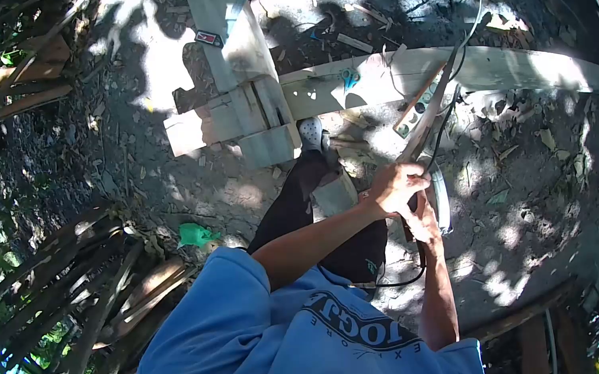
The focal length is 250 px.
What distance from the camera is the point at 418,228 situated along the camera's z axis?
43.7cm

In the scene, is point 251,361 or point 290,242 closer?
point 251,361

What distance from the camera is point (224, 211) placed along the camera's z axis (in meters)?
1.45

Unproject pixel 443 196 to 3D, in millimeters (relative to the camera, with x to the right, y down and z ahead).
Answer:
(326, 19, 485)

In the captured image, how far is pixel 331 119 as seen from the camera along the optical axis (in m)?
1.14

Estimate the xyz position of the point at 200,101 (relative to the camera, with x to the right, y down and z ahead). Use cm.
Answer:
(-53.0, -47.2, 119.3)

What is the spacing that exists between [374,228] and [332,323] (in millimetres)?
697

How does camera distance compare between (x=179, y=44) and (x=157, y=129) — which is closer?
(x=179, y=44)

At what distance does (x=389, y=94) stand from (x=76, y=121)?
7.430 ft

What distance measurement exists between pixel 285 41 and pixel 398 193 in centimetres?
96.9

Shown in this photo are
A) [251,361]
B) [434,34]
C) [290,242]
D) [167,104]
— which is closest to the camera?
[251,361]

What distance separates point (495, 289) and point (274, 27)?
2.21 m

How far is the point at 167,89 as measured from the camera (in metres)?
1.20

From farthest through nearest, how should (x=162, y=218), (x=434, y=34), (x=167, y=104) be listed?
(x=162, y=218)
(x=167, y=104)
(x=434, y=34)

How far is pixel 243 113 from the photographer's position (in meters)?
0.80

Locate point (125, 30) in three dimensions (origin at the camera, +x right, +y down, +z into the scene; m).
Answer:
(-1.081, -1.024, 1.021)

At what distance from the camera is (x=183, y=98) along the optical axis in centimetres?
119.8

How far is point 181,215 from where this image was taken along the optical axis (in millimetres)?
1539

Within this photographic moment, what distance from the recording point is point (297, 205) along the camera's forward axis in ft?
2.30

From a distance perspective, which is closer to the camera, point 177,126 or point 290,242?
point 290,242

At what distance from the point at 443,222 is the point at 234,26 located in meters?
0.79

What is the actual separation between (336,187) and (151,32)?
138.0 cm

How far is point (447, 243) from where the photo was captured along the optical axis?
1.27 metres
